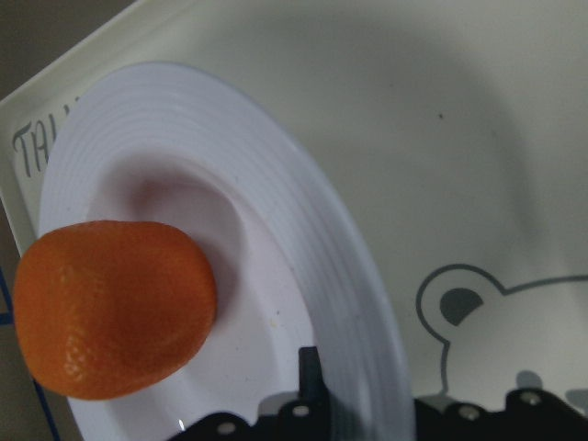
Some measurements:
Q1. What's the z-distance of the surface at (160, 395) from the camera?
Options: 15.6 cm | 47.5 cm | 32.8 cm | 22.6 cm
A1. 22.6 cm

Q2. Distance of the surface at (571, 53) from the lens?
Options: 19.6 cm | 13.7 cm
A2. 13.7 cm

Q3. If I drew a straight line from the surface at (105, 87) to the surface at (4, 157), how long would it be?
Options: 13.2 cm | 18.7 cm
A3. 18.7 cm

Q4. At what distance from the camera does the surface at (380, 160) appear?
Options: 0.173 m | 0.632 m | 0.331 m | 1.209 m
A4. 0.173 m

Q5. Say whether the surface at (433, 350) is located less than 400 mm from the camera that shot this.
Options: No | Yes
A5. Yes

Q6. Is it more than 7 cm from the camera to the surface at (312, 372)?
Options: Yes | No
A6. Yes

